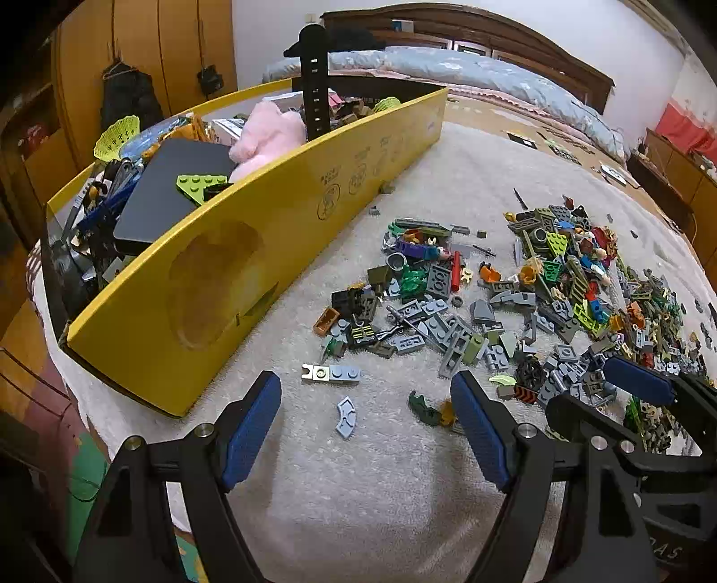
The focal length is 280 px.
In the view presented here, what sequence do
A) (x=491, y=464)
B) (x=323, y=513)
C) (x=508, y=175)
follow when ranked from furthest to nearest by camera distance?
(x=508, y=175), (x=323, y=513), (x=491, y=464)

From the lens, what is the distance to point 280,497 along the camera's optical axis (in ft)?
0.331

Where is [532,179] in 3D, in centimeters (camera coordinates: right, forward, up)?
(24.5, 31.6, 17.6)

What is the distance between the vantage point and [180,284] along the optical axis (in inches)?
3.59

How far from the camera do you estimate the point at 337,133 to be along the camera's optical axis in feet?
0.448

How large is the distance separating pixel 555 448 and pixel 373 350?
10.5cm

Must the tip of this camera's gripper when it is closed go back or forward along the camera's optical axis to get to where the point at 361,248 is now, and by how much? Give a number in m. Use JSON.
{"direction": "forward", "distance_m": 0.071}

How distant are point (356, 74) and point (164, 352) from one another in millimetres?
1410

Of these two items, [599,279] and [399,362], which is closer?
[399,362]

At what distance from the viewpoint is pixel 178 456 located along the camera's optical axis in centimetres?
6.1

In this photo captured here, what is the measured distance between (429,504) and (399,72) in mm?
1428

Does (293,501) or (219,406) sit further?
(219,406)

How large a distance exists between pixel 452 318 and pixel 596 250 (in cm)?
17.8

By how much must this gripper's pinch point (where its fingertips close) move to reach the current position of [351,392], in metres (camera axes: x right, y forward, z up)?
(-0.006, 0.005, -0.012)

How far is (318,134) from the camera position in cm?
17.1

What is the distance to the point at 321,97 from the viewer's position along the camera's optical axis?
0.149 m

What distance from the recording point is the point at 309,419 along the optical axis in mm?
126

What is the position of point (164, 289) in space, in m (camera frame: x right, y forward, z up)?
(-0.076, 0.084, 0.004)

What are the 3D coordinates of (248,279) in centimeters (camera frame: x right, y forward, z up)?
(-6.0, 13.4, 1.1)

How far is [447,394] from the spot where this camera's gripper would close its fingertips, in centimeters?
4.7

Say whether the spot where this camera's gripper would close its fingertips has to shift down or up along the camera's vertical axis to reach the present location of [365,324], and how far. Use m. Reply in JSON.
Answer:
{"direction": "up", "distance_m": 0.022}

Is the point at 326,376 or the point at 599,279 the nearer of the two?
the point at 326,376

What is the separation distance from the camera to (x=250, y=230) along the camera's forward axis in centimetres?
11.7

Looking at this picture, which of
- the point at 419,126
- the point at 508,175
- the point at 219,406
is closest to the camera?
the point at 219,406

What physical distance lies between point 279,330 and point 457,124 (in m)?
0.617

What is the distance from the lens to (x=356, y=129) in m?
0.151

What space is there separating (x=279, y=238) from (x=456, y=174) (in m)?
0.250
